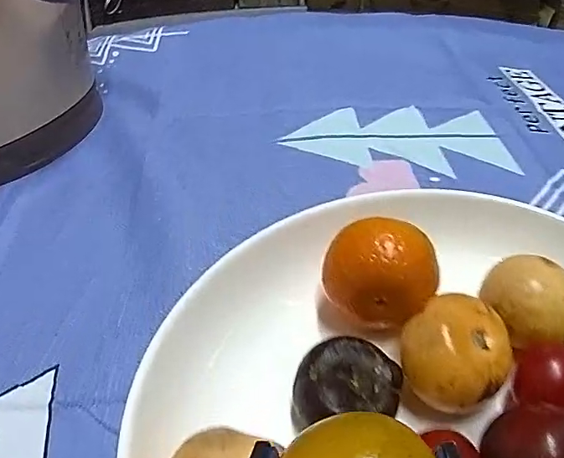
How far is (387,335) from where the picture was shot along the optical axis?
21.2cm

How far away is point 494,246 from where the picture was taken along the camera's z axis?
23.7cm

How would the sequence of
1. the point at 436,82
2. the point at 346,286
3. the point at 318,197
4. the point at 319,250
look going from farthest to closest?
1. the point at 436,82
2. the point at 318,197
3. the point at 319,250
4. the point at 346,286

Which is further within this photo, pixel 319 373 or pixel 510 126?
pixel 510 126

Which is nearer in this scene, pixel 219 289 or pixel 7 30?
pixel 219 289

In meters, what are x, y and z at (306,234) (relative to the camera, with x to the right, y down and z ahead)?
(0.011, 0.002, 0.229)

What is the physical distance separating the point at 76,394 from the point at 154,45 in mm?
388

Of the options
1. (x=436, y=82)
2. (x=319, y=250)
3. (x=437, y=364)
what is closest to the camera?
(x=437, y=364)

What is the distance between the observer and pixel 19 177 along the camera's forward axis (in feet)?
1.147

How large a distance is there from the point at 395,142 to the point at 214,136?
0.126m

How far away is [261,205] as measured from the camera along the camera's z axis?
0.302 meters

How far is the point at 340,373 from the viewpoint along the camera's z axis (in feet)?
0.579

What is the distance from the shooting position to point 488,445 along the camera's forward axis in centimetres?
14.9

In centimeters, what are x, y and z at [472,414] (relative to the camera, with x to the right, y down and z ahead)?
(7.5, 7.3, 18.4)

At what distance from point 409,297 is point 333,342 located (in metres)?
0.035

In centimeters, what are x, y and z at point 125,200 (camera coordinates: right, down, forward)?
(-9.8, -2.0, 31.4)

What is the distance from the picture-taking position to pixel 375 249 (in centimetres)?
19.4

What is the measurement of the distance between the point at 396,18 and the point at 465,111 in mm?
224

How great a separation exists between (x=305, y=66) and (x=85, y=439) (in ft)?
1.179

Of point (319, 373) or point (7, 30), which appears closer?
point (319, 373)

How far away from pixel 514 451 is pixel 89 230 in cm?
25.5

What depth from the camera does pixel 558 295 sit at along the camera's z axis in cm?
18.4

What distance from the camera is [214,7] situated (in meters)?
1.259
